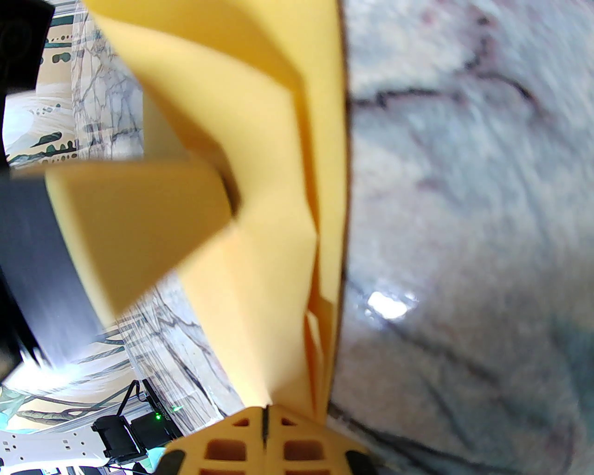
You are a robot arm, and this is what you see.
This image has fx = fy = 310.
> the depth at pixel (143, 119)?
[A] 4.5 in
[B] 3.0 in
A
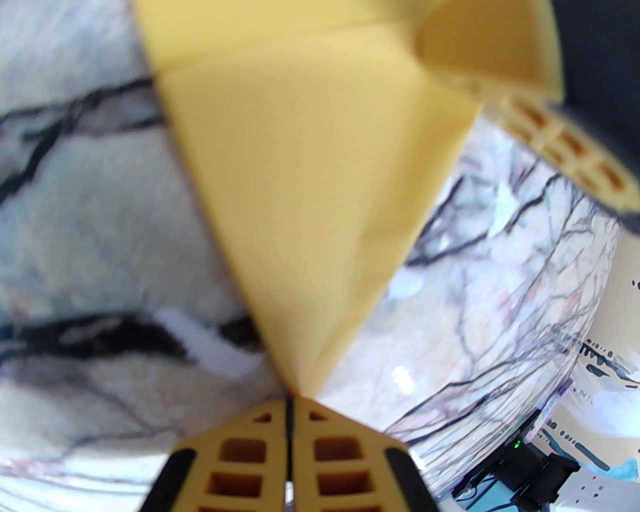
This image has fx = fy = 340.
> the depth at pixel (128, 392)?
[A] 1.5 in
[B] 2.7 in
B
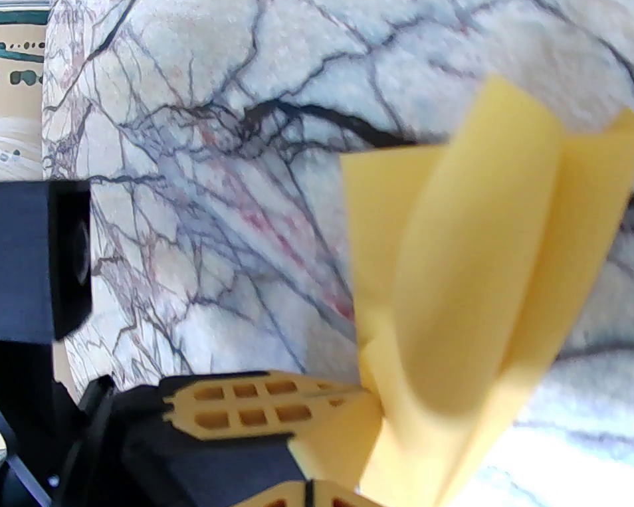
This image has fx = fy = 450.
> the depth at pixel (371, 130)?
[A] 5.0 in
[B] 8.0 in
A
